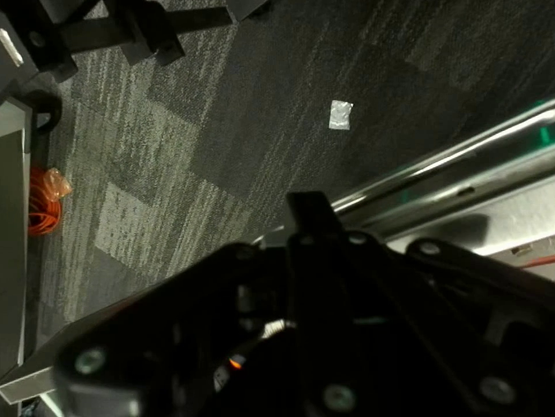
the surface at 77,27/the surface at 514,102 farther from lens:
The surface at 514,102
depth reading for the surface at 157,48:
41.4 cm
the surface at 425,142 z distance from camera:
99.9 cm
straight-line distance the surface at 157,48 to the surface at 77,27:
9.1 cm
